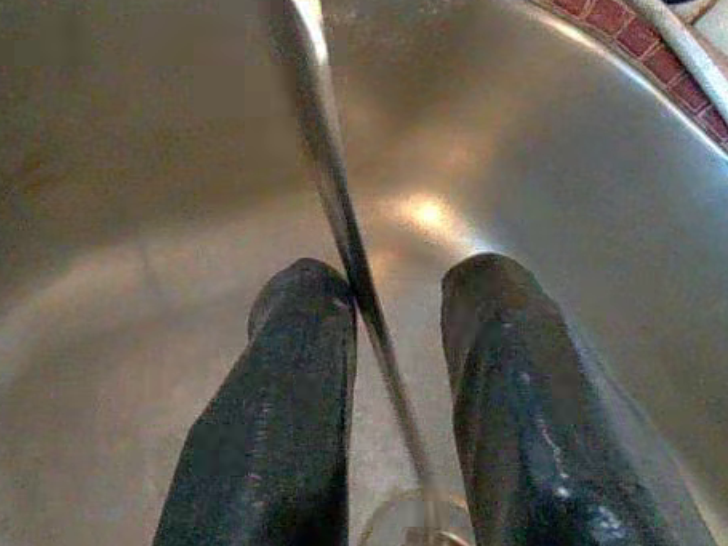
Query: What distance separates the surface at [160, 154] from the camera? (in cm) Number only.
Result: 22.7
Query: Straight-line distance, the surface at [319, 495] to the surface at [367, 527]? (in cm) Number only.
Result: 20.8
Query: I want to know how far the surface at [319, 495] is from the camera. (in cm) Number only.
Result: 6.2
